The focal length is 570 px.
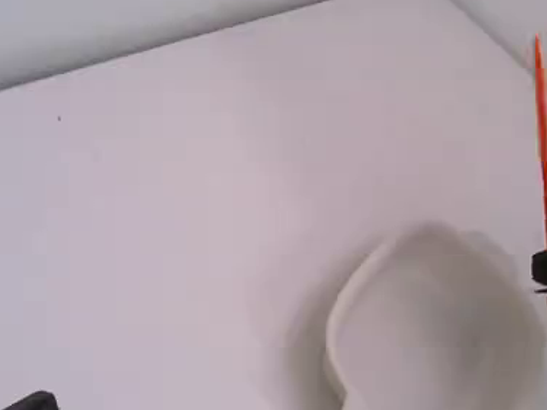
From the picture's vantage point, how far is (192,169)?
0.422 m

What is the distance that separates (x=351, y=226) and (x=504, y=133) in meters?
0.334

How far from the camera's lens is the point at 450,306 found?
0.442 meters

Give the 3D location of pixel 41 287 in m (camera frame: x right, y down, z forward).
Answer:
(-0.125, 0.045, 0.322)

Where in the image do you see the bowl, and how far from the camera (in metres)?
[435,361], 0.403 metres

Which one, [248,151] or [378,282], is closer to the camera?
[378,282]

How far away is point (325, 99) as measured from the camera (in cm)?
55.2

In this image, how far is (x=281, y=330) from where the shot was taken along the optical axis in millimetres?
368

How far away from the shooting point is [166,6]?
487mm

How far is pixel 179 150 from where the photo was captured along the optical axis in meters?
0.428

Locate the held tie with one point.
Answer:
(543,150)

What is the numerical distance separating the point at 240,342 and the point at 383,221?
183mm

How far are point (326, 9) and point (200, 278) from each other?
0.423m

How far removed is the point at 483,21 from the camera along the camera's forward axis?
0.865m

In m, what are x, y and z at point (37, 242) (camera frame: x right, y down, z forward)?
(-0.133, 0.021, 0.337)

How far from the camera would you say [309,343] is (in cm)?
37.1

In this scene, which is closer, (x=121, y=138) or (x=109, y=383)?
(x=109, y=383)

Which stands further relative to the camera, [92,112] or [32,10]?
[92,112]

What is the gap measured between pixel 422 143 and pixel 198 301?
325 mm
